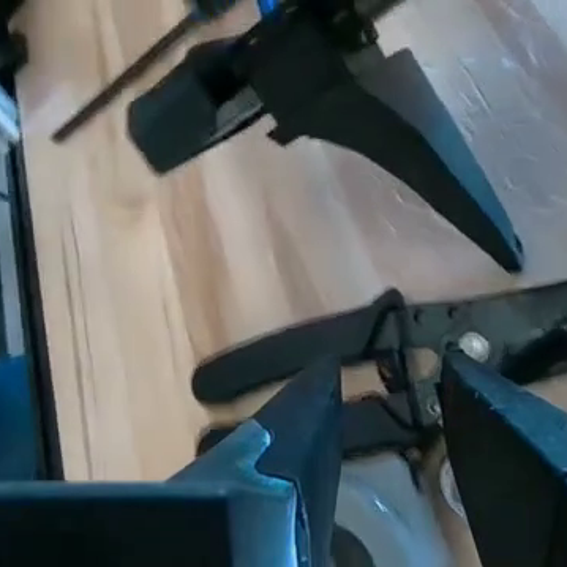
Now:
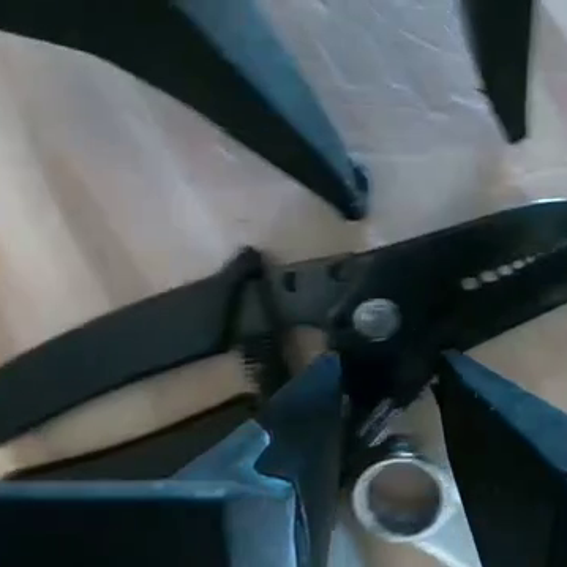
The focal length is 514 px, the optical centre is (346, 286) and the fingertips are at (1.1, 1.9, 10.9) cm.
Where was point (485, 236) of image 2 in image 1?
[563, 293]
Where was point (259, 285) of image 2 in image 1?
[398, 315]
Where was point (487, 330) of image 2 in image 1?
[556, 366]
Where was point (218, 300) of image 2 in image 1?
[369, 323]
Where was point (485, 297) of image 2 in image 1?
[557, 339]
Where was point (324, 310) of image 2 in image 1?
[440, 338]
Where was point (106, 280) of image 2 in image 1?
[295, 303]
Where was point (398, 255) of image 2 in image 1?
[495, 303]
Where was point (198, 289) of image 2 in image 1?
[356, 315]
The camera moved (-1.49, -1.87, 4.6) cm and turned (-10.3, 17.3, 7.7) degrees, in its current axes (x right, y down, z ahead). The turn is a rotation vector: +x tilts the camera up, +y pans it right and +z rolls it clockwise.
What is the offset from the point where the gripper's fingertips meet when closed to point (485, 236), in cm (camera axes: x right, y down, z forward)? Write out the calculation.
Same point in image 1: (563, 293)
Lens distortion: small
With the camera's turn undone = (563, 293) rotated by (10.3, -17.3, -7.7) degrees = (392, 185)
Disparity in x = 392 - 485 = -93 px
Pixels from centre = 392 - 346 = 46 px
Depth = (focal length × move right - pixels from centre × move ahead) / disparity = (514 × (-1.49) - 46 × 4.6) / (-93) = (-765.86 - 211.6) / (-93) = -977.46 / (-93) = 10.5 cm
Right of the camera = (x - centre x) × depth / focal length = (485 - 346) × 10.5 / 514 = 2.8 cm
Down from the camera = (y - centre y) × depth / focal length = (236 - 286) × 10.5 / 514 = -1.0 cm
Offset = (right, down, depth) - fingertips = (2.8, -1.0, 10.5) - (1.1, 1.9, 10.9) = (1.7, -2.9, -0.4) cm
Would the fingertips close on that exact spot? no
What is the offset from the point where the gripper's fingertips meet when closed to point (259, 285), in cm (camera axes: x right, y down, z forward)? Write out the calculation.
Same point in image 1: (398, 315)
Lens distortion: small
With the camera's turn undone = (398, 315) rotated by (10.3, -17.3, -7.7) degrees = (238, 225)
Disparity in y = 225 - 285 = -60 px
Pixels from centre = 225 - 286 = -61 px
Depth = (focal length × move down - pixels from centre × move ahead) / disparity = (514 × (-1.87) - (-61) × 4.6) / (-60) = (-961.18 - (-280.6)) / (-60) = -680.58 / (-60) = 11.3 cm
Right of the camera = (x - centre x) × depth / focal length = (259 - 346) × 11.3 / 514 = -1.9 cm
Down from the camera = (y - centre y) × depth / focal length = (285 - 286) × 11.3 / 514 = 0.0 cm
Offset = (right, down, depth) - fingertips = (-1.9, 0.0, 11.3) - (1.1, 1.9, 10.9) = (-3.0, -1.9, 0.4) cm
Would the fingertips close on that exact spot? maybe
